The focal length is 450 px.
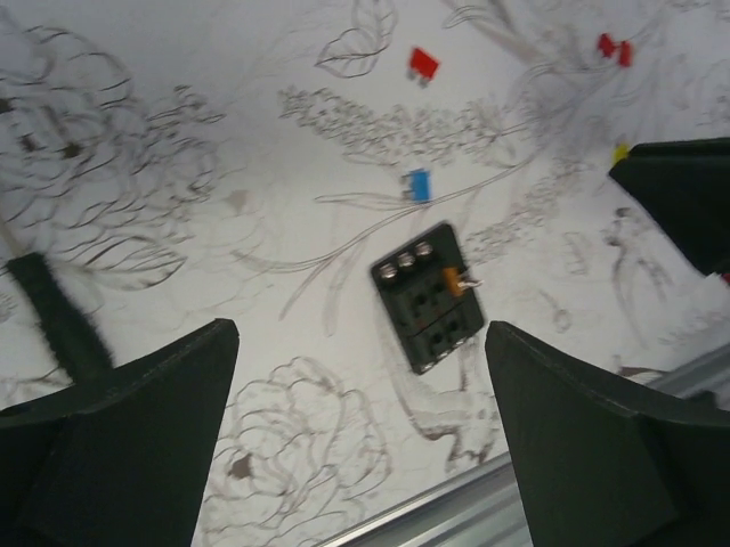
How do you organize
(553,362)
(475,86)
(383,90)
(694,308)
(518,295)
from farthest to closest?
(694,308), (518,295), (475,86), (383,90), (553,362)

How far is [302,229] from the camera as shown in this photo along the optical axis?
0.26 meters

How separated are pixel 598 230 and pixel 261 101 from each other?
0.31 meters

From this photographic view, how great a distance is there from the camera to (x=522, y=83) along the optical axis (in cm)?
32.9

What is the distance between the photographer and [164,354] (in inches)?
4.26

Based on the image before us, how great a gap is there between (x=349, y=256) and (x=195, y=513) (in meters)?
0.18

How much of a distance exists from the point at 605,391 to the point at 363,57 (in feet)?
0.79

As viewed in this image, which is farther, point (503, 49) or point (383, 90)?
point (503, 49)

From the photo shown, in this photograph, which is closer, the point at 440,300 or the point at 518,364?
the point at 518,364

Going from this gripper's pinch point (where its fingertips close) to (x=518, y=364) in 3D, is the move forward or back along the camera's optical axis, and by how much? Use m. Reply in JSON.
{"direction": "back", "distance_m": 0.032}

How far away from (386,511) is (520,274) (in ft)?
0.67

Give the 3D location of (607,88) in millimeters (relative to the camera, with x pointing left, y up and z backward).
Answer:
(-205, 159, -375)

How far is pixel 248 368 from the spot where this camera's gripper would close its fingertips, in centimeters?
12.6

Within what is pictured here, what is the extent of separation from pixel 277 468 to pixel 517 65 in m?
0.32

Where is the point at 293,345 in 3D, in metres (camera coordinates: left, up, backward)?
(0.043, -0.042, -0.266)

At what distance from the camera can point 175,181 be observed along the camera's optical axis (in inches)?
8.82

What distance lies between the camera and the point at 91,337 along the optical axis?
203mm

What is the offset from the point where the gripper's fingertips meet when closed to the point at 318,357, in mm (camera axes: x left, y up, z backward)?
(22, -33, -125)

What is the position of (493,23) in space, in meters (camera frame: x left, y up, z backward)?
(-0.089, 0.176, -0.308)

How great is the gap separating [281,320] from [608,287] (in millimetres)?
311

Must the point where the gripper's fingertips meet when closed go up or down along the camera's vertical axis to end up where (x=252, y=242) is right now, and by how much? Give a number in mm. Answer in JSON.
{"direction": "up", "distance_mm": 36}

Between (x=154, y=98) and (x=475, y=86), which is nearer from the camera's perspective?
(x=154, y=98)

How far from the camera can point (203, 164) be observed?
0.753 ft

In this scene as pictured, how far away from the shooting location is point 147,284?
22.4 cm

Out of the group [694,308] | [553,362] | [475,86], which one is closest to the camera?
[553,362]

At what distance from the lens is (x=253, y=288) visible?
250mm

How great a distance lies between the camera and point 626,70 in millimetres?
385
